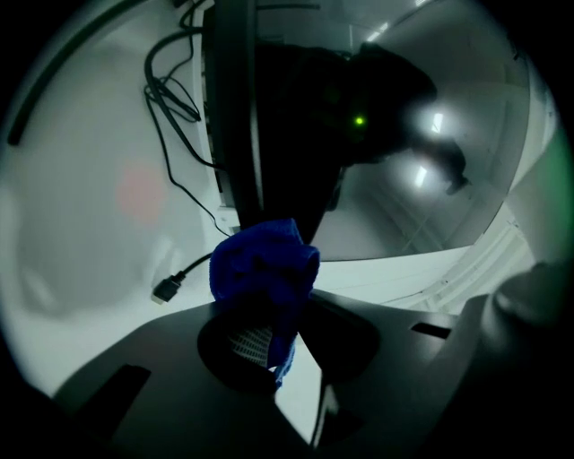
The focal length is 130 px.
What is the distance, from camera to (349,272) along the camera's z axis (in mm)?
606

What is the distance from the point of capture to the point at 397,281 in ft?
2.57

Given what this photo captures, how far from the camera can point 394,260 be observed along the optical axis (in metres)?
0.57

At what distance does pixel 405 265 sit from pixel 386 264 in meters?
0.20

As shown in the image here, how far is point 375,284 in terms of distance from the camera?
75.4cm

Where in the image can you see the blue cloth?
(265,274)

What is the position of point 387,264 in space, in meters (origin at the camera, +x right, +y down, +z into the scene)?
(0.530, 0.204, 0.590)

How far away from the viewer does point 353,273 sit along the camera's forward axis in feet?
2.02

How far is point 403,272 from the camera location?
2.241 feet

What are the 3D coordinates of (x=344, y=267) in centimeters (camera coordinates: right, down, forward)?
(27.1, 18.9, 56.4)

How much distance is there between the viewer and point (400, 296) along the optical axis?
3.459 feet

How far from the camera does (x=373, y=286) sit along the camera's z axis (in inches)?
30.48
